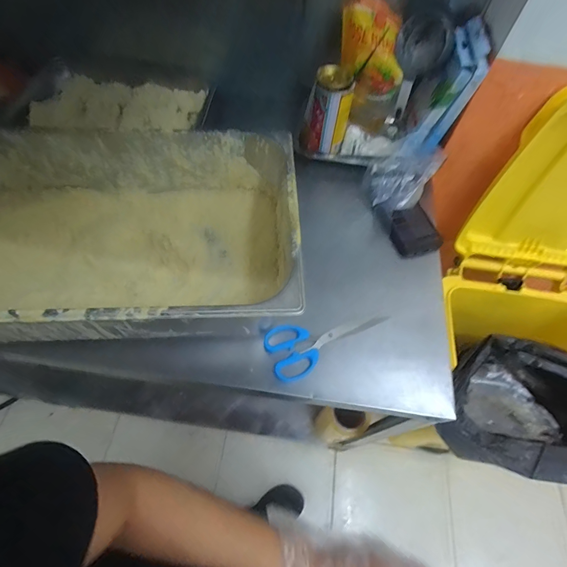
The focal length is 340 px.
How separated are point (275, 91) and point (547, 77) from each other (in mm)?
483

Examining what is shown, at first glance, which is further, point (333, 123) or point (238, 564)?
point (333, 123)

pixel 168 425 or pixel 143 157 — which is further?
pixel 168 425

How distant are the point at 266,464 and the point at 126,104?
3.526ft

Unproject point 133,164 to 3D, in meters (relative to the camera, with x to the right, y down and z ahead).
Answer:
(-0.252, -0.201, 0.568)

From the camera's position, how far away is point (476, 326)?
3.456 ft

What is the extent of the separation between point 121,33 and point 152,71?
0.133 metres

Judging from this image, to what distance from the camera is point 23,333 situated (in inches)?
18.14

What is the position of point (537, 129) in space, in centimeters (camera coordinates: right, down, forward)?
(45.8, -27.8, 60.7)

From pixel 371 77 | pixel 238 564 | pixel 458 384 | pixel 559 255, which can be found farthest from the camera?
pixel 559 255

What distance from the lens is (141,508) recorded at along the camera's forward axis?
30.0 centimetres

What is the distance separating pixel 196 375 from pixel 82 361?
0.177m

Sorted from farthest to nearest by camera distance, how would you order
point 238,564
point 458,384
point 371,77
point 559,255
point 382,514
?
point 382,514, point 559,255, point 458,384, point 371,77, point 238,564

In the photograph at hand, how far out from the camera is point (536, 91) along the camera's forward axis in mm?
581

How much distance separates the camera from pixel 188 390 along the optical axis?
3.674 ft

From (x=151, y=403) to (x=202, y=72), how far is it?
0.980 metres

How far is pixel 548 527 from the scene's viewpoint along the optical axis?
1084 millimetres

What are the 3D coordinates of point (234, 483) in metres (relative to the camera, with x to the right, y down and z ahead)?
(-0.160, 0.649, 1.091)

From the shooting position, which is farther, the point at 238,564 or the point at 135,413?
the point at 135,413

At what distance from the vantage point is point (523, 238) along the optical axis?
32.10 inches

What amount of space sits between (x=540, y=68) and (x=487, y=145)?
0.438 ft

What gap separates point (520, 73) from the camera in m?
0.569

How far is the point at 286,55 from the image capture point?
65.8cm
